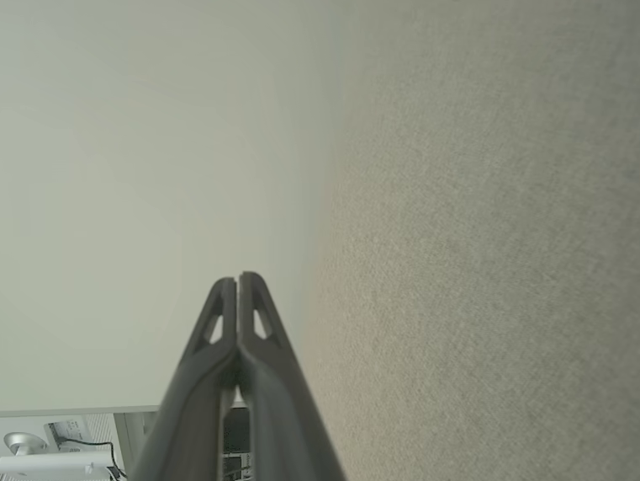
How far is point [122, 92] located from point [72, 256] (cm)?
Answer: 32 centimetres
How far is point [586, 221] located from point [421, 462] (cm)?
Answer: 15 centimetres
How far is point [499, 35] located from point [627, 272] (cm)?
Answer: 11 centimetres
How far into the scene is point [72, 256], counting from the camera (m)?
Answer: 0.72 metres
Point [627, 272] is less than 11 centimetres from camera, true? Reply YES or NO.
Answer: NO
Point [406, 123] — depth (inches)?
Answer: 10 inches
